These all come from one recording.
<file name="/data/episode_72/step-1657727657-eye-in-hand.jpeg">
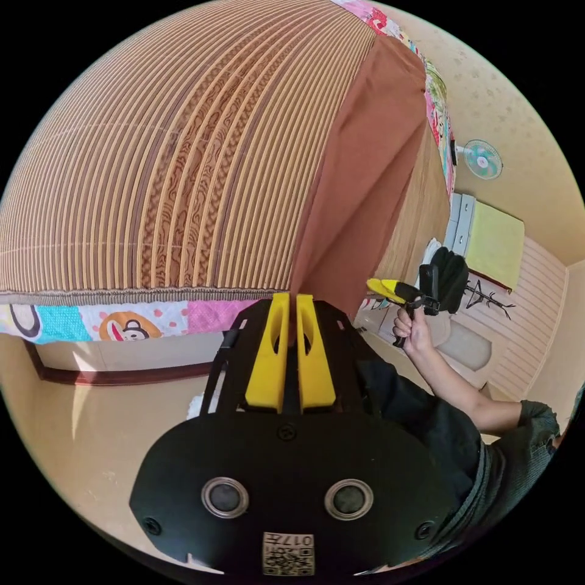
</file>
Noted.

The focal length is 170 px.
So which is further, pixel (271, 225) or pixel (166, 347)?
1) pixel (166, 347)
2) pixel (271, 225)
1
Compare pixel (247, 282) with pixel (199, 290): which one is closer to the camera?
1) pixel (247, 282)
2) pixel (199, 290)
2
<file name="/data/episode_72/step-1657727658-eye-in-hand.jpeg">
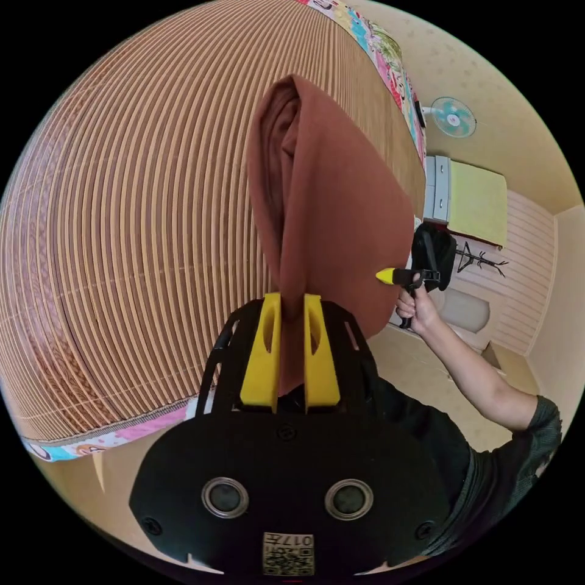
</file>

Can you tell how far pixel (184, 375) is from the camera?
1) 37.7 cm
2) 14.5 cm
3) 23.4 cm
2
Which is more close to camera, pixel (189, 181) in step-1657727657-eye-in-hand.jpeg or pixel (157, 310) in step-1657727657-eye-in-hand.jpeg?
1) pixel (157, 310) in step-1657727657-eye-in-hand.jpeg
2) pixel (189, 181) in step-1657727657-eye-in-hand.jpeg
2
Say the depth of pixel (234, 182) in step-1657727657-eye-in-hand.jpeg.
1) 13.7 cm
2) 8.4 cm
1
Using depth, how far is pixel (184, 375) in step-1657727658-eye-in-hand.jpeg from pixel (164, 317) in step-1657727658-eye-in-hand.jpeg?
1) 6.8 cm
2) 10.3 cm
1
